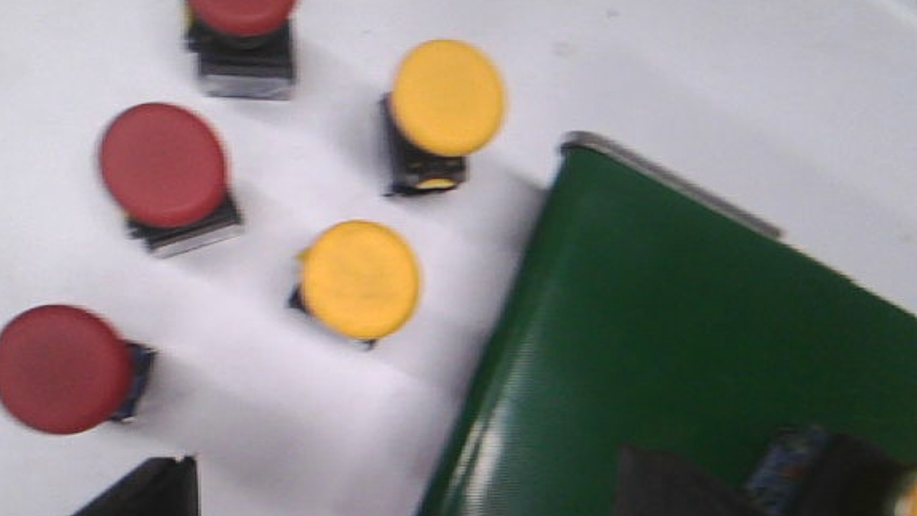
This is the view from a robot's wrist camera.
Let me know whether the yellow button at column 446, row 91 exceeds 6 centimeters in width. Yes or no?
No.

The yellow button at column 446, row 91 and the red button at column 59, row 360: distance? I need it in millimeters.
I get 145 millimeters.

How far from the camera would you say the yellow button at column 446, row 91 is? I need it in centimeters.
I'd say 25.5 centimeters.

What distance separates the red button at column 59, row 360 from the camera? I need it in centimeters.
Roughly 22.8 centimeters from the viewpoint.

